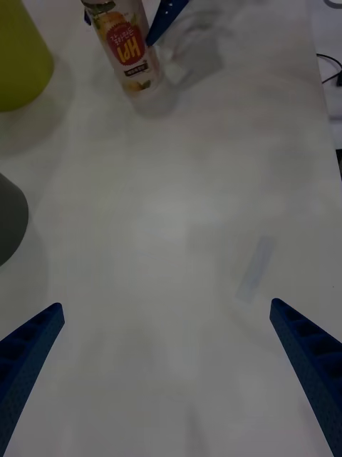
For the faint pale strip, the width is 19 millimeters.
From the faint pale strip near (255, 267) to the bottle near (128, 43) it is 322 millimeters.
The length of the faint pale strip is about 82 millimeters.
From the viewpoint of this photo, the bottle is 353 millimeters away.
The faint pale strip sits 331 millimeters from the camera.
